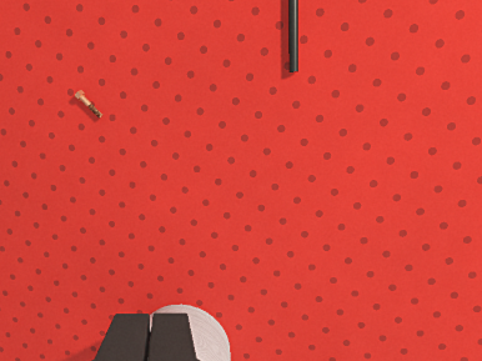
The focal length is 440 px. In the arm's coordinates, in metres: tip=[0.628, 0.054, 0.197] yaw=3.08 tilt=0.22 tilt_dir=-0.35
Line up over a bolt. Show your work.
Bolt: at (88, 103)
Spot straight below the gripper: (213, 222)
Error right in the image ≈ -0.066 m
Error up in the image ≈ 0.063 m
Image right, in the arm's axes = (cos(yaw), sin(yaw)) = (cos(3.08), sin(3.08)) = (-0.998, 0.062)
Image up, in the arm's axes = (-sin(yaw), cos(yaw)) = (-0.062, -0.998)
Move = error right * image right + error up * image up = -0.066 * (-0.998, 0.062) + 0.063 * (-0.062, -0.998) = (0.062, -0.067) m
Goal = tip + move = (0.628, 0.054) + (0.062, -0.067) = (0.690, -0.013) m
Distance to move = sqrt(0.062^2 + (-0.067)^2) = 0.091 m
Already lined up (within 0.02 m)? 0.091 >= 0.02, so no
